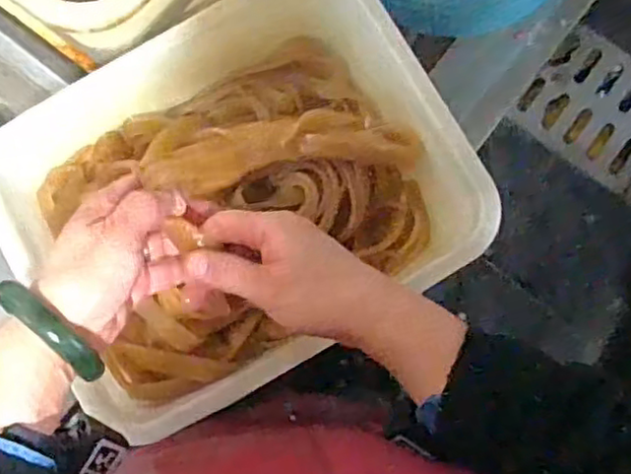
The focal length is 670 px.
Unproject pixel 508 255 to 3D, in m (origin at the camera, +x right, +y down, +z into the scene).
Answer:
(0.428, 0.043, 1.547)

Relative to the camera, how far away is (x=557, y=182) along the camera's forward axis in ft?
5.084

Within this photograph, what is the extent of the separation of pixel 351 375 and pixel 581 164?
1.227 metres

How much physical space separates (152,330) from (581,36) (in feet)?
4.314

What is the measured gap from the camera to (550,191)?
5.052 ft

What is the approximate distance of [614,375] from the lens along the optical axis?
105.4 centimetres

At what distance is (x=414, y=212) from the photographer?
568 millimetres

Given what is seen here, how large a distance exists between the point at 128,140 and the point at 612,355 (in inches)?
31.49

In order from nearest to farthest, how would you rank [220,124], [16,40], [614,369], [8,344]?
[8,344] → [220,124] → [16,40] → [614,369]

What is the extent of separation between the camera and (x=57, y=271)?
0.348m

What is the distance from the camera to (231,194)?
0.538 meters

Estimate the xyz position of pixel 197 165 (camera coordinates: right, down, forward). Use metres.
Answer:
(-0.095, -0.057, 0.528)

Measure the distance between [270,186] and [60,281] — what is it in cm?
23.7

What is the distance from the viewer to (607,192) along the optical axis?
60.42 inches

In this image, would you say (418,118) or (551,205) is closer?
(418,118)

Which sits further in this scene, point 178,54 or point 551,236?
point 551,236

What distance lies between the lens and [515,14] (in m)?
0.636

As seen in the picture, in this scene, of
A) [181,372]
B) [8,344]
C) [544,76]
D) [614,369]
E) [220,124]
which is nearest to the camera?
[8,344]

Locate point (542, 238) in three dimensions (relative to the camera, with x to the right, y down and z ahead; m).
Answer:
(0.497, 0.005, 1.528)

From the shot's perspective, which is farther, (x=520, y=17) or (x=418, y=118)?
(x=520, y=17)

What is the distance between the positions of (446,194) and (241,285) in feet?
0.680

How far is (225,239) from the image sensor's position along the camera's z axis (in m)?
0.414

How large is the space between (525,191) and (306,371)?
3.951 feet
